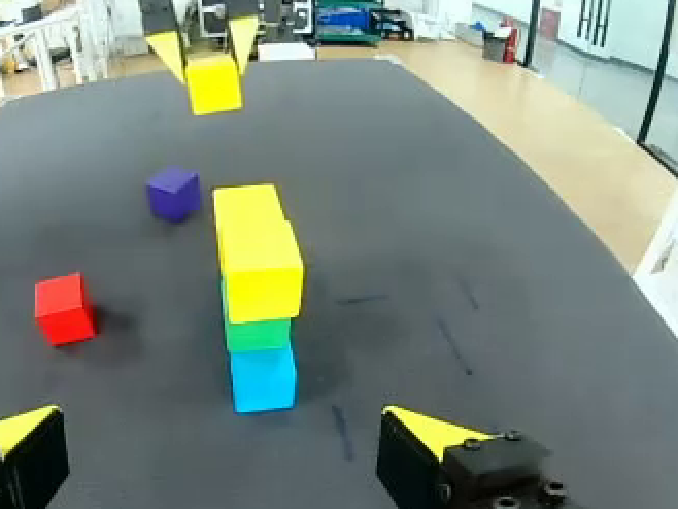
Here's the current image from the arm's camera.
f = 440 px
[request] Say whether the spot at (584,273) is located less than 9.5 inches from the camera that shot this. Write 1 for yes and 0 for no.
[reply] 0
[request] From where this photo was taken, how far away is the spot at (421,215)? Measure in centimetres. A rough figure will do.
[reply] 36 centimetres
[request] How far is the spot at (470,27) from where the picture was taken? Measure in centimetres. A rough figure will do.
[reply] 437 centimetres
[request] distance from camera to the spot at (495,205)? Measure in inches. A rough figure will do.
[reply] 15 inches
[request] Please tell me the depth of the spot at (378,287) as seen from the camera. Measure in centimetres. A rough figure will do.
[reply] 29 centimetres
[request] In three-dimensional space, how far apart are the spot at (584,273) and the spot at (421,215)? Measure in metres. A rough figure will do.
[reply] 0.15 metres
